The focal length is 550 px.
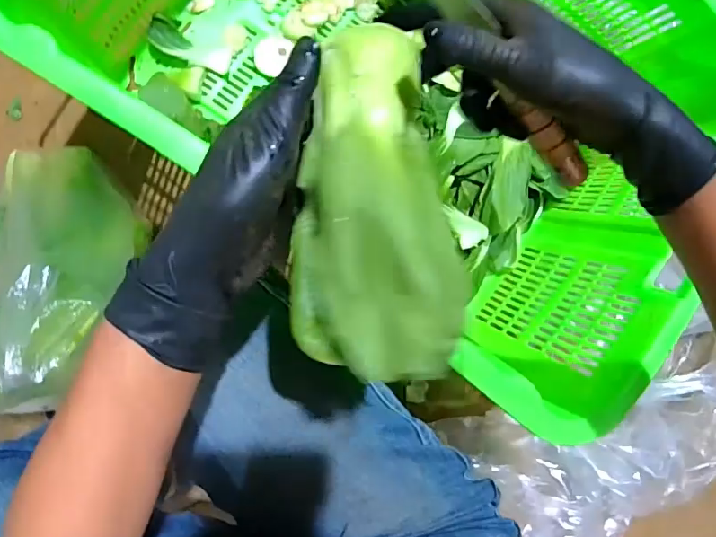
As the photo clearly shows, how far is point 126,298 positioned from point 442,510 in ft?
1.080

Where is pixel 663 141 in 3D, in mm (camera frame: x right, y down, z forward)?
(148, -65, 234)

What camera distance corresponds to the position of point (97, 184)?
63.0 cm

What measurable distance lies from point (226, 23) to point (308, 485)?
0.606 meters

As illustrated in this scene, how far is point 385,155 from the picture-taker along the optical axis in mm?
253

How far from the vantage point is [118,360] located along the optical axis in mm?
227

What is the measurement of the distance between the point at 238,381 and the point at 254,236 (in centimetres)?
20.0

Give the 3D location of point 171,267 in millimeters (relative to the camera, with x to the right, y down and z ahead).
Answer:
(-79, -2, 226)

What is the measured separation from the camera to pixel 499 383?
1.361ft

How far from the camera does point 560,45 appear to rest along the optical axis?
0.238m

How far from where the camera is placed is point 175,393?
24.7cm

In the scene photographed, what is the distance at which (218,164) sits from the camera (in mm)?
230

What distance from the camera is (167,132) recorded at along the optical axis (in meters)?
0.359

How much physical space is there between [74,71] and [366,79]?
0.758 ft

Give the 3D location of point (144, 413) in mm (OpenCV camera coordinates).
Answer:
(-97, 65, 233)

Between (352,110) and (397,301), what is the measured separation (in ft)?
0.315

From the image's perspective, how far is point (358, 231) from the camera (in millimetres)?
245
